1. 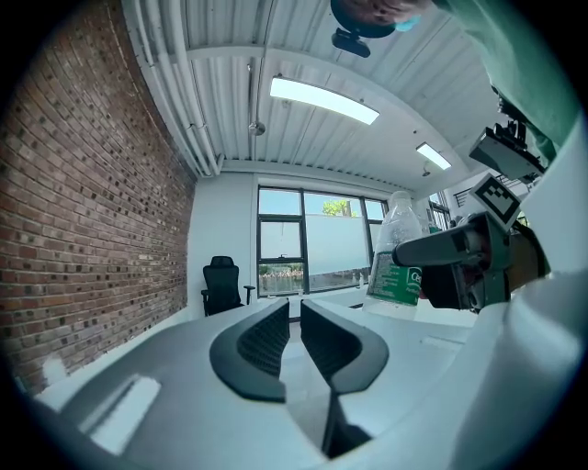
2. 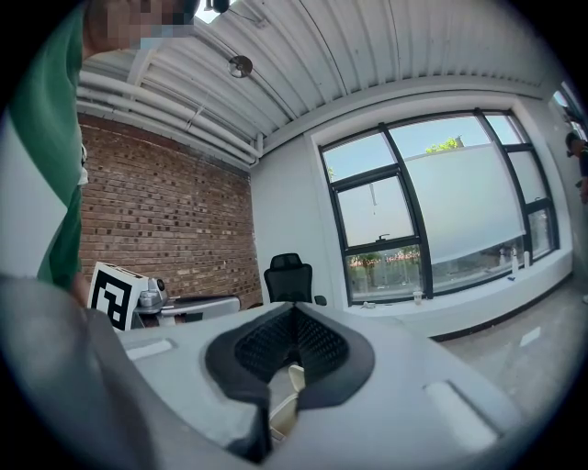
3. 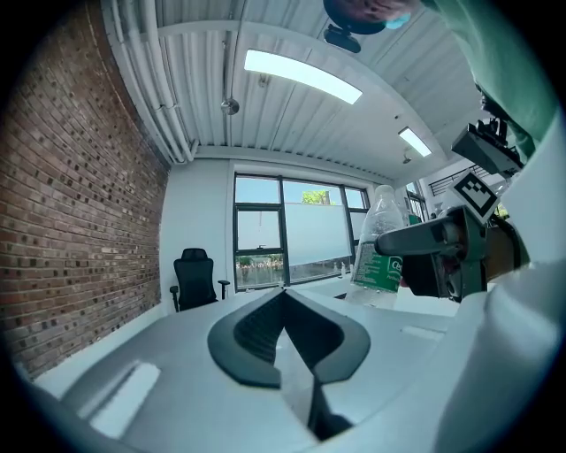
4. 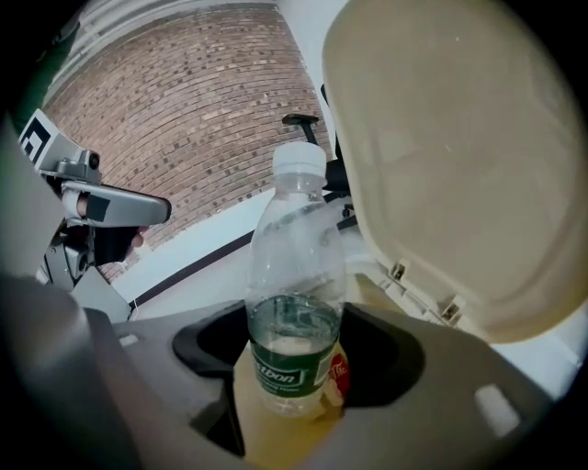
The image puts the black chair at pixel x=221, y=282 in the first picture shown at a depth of 1.75 m.
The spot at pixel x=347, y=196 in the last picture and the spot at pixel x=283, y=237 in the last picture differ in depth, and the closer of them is the spot at pixel x=283, y=237 in the last picture.
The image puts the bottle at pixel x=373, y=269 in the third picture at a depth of 0.13 m.
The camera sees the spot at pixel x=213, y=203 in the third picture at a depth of 1.94 m.
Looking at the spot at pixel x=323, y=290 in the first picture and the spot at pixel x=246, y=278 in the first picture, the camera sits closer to the spot at pixel x=246, y=278 in the first picture.
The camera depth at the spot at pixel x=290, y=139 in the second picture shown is 1.74 m.
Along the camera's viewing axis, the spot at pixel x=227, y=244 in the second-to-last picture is 1.89 m out.
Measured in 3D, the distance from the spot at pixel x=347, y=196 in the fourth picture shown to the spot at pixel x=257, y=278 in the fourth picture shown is 1.53 m.
